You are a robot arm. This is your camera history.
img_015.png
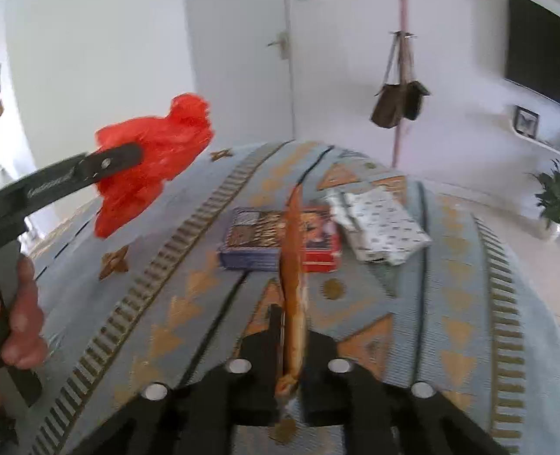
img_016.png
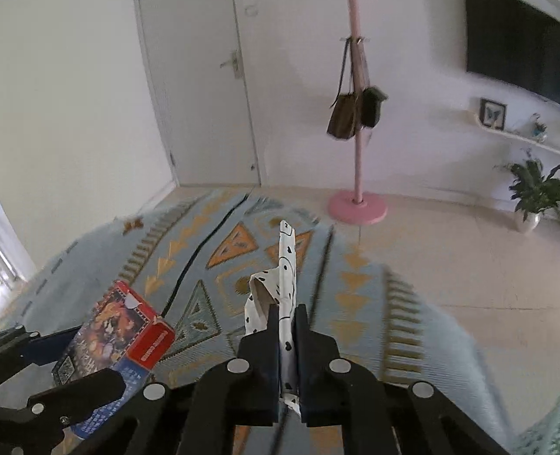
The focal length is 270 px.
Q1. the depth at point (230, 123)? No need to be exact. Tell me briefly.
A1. Around 1726 millimetres.

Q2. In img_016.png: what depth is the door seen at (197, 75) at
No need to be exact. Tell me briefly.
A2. About 1560 millimetres.

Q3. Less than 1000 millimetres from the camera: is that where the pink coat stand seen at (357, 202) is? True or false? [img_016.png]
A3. False

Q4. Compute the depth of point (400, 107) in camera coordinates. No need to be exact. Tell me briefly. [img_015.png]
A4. Around 1164 millimetres.

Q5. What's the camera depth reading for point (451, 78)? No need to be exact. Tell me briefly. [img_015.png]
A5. Roughly 1131 millimetres.

